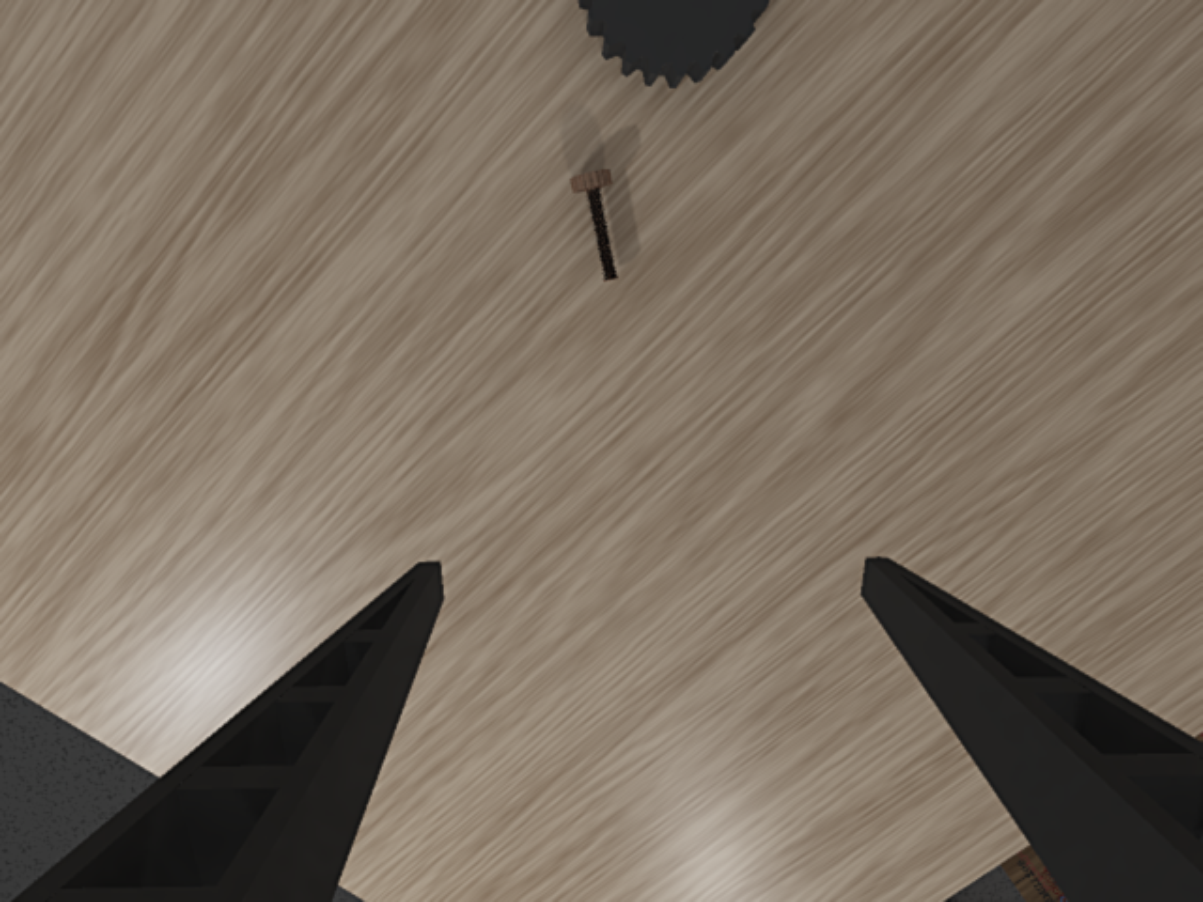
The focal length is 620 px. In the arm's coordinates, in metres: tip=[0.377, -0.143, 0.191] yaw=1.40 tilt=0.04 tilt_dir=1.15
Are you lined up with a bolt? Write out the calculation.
Bolt: at (598, 215)
Spot straight below the gripper: (611, 414)
Error right in the image ≈ -0.005 m
Error up in the image ≈ 0.062 m
Image right, in the arm's axes = (cos(yaw), sin(yaw)) = (cos(1.40), sin(1.40)) = (0.170, 0.985)
Image up, in the arm's axes = (-sin(yaw), cos(yaw)) = (-0.985, 0.170)
Move = error right · image right + error up · image up = -0.005 · (0.170, 0.985) + 0.062 · (-0.985, 0.170) = (-0.062, 0.006) m
Target = tip + move = (0.377, -0.143) + (-0.062, 0.006) = (0.315, -0.137) m
Distance to move = √((-0.062)² + 0.006²) = 0.062 m
Lined up (within 0.02 m)? 0.062 ≥ 0.02, so no
